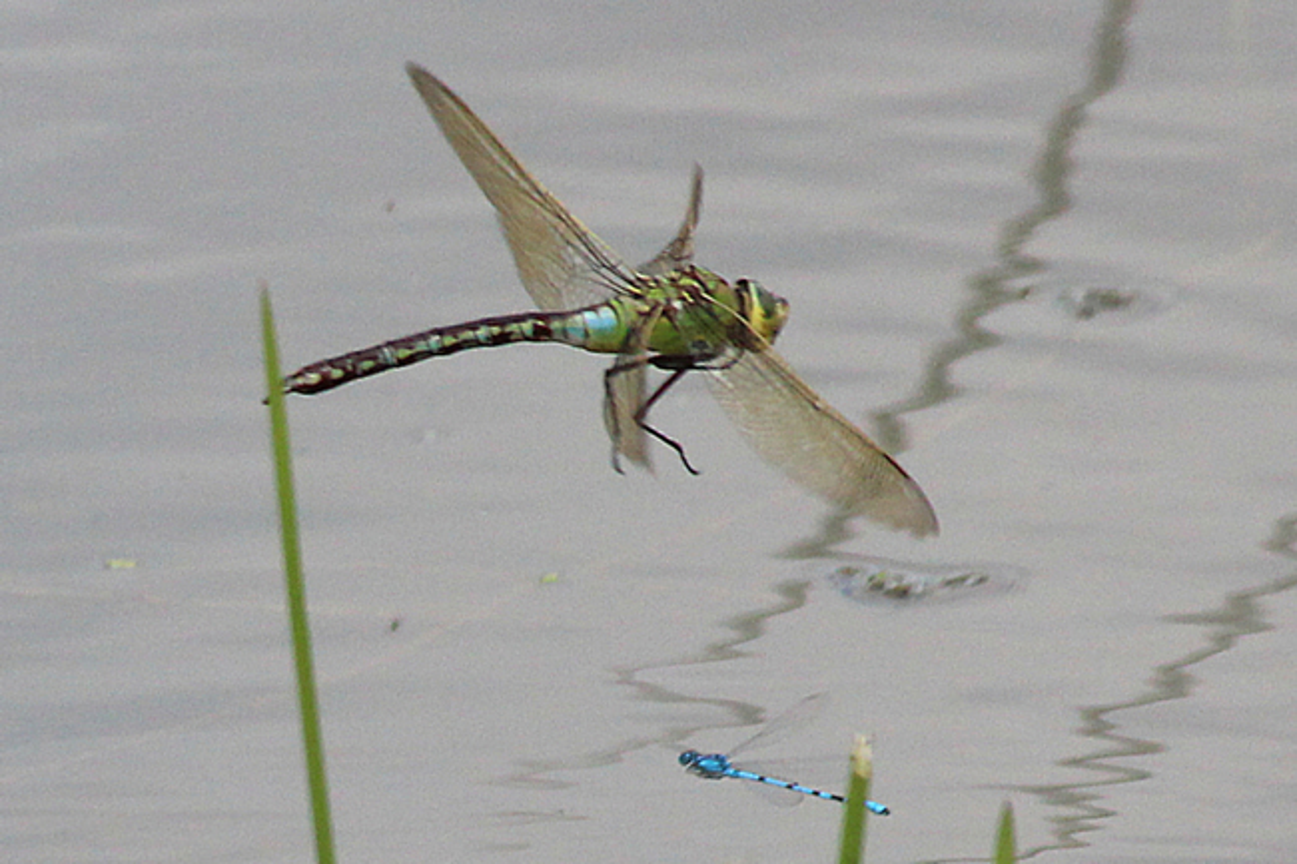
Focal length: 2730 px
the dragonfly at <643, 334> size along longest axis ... 9.9 centimetres.
